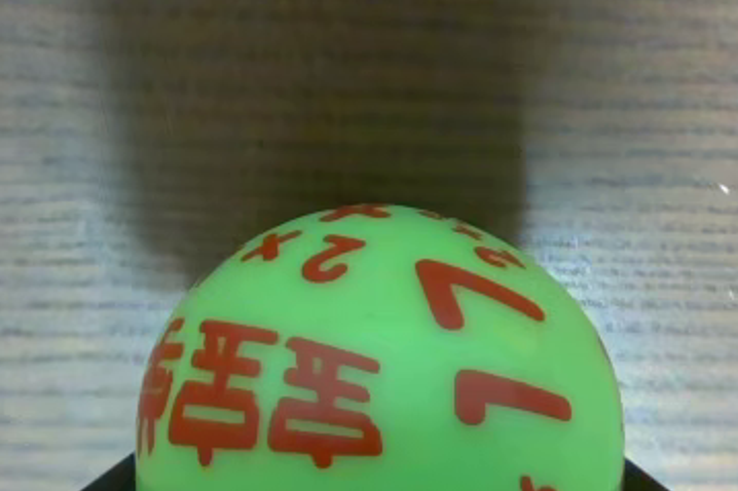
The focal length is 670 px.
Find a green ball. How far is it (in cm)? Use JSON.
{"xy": [383, 407], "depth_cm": 6.4}
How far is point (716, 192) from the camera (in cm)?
11.7
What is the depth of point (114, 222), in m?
0.116
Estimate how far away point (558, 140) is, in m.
0.112
